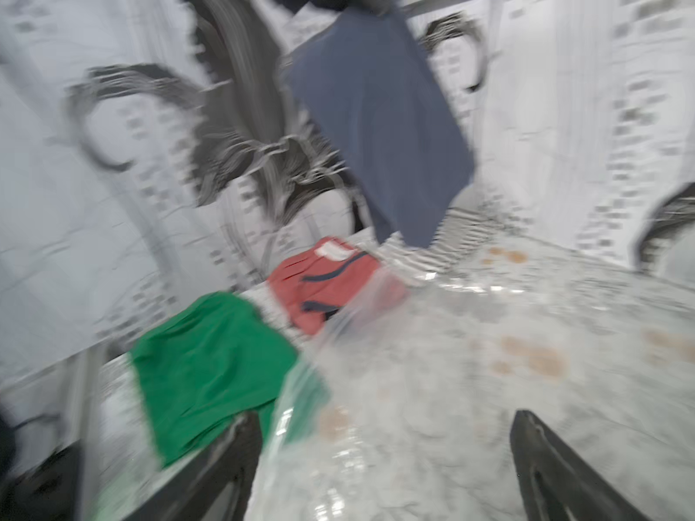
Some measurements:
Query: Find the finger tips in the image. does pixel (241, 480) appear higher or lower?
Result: lower
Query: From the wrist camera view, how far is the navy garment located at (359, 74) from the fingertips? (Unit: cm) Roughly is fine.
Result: 32
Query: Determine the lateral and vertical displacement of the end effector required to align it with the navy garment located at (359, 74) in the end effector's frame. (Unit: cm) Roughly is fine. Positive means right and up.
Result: [-3, 11]
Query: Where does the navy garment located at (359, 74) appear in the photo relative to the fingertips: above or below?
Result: above
